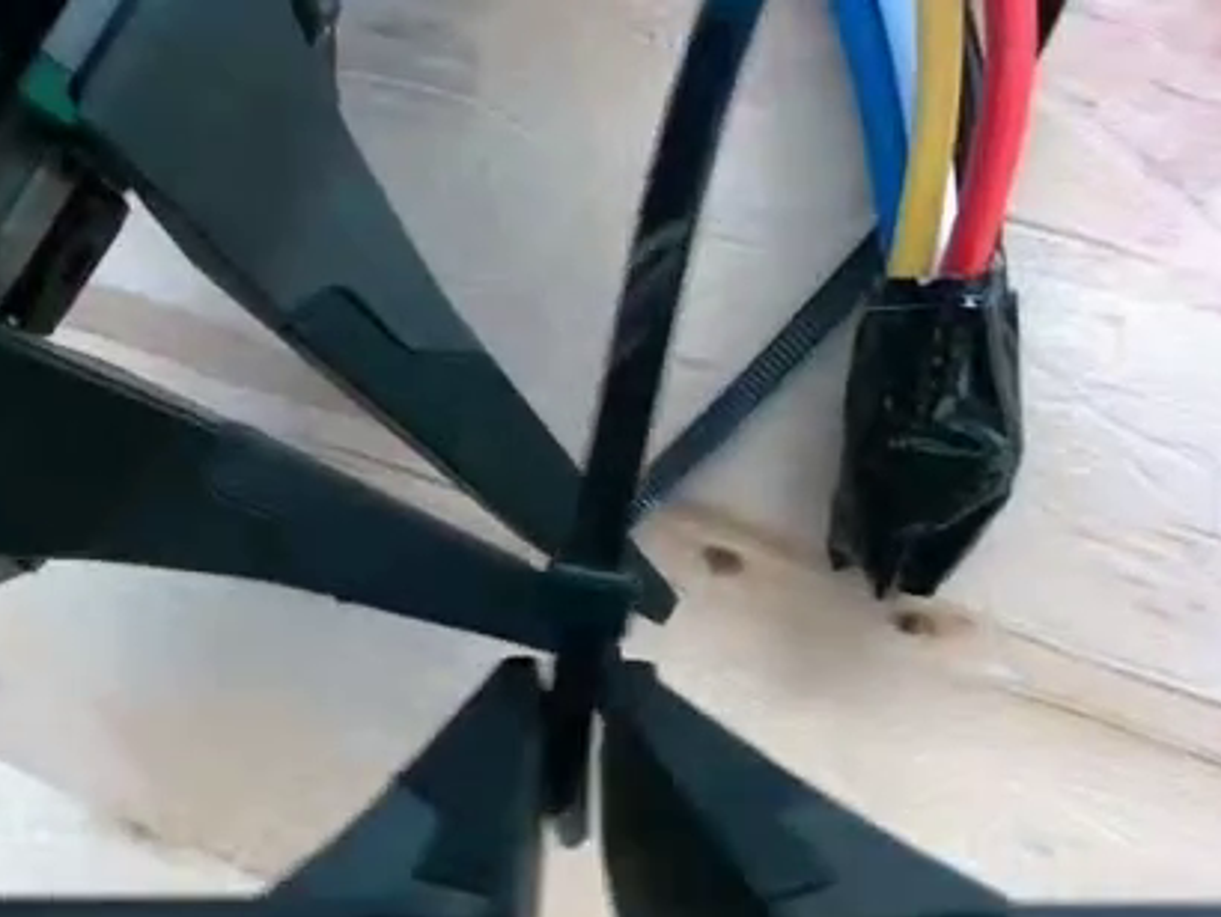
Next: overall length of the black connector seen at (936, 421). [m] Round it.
0.04 meters
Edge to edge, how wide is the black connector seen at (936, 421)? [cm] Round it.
2 centimeters
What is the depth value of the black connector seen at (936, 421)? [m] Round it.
0.12 meters
